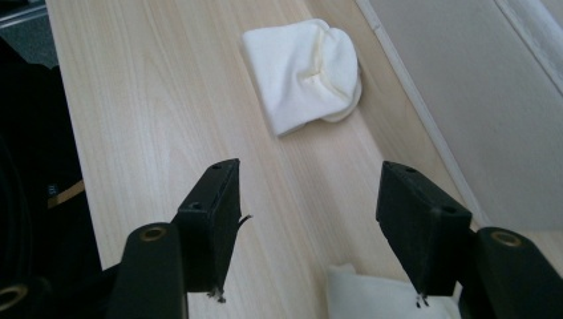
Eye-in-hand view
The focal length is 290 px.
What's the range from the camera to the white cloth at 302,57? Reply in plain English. The estimated depth of the white cloth at 302,57 from the camera is 21.4 centimeters.
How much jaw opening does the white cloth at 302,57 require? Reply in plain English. The width of the white cloth at 302,57 is 7.3 centimeters.
